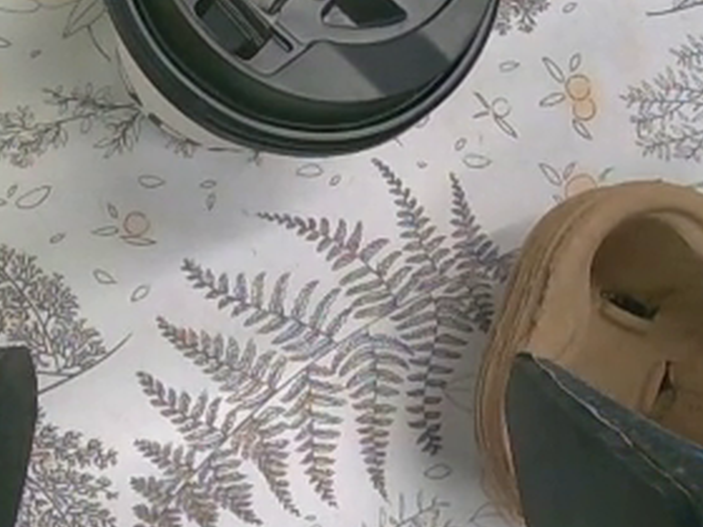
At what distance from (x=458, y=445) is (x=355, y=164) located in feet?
0.33

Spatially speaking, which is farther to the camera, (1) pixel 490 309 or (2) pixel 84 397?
(1) pixel 490 309

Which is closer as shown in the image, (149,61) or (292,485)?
(149,61)

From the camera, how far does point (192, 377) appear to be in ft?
1.01

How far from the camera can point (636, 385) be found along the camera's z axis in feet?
1.09

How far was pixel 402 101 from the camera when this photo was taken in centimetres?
20.8

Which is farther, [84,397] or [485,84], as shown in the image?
[485,84]

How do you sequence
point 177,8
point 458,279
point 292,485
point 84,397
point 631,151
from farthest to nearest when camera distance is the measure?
point 631,151, point 458,279, point 292,485, point 84,397, point 177,8

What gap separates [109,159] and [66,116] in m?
0.02

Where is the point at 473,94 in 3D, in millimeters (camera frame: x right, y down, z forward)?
(41, -58, 341)

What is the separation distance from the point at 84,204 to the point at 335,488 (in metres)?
0.12

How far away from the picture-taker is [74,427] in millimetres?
295

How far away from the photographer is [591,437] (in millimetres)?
115

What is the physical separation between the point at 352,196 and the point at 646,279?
9.6cm

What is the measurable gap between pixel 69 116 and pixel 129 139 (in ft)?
0.06

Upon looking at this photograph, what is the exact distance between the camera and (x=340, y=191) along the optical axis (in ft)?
1.06

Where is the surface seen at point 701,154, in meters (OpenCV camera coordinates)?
(0.128, -0.040, 0.370)

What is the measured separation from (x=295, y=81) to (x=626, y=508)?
115 millimetres

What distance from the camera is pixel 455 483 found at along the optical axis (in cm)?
33.5

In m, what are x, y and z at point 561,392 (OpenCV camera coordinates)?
(0.027, 0.017, 0.130)

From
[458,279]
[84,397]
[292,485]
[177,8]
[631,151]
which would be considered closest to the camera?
[177,8]

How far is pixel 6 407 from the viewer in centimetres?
13.4

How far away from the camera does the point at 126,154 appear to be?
30.2cm
